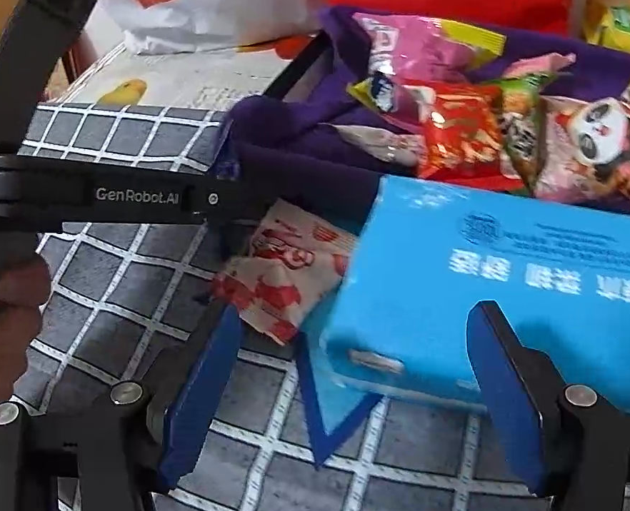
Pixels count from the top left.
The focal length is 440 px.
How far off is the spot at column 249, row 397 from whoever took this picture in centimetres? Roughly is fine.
20
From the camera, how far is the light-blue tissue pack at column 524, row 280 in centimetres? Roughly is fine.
15
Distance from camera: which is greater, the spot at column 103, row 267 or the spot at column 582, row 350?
spot at column 103, row 267
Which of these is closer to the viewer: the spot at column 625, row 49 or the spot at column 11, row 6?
spot at column 625, row 49
